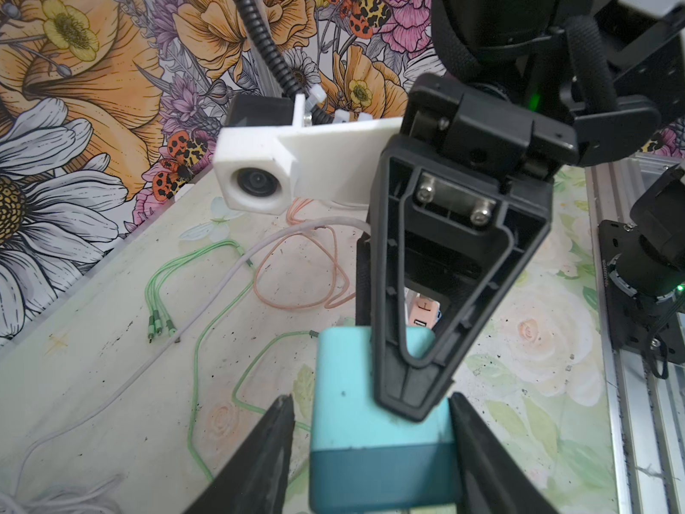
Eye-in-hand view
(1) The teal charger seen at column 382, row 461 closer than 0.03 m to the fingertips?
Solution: Yep
